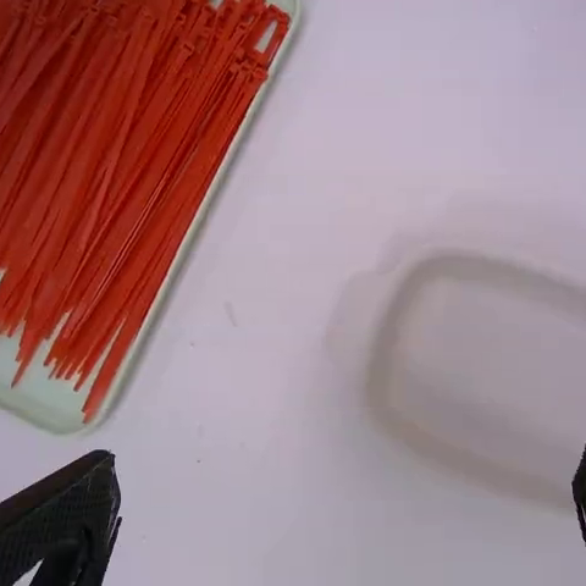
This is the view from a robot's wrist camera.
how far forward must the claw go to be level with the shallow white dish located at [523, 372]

19.7cm

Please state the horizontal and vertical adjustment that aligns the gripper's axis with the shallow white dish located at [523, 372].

right: 11.7cm / down: 11.2cm

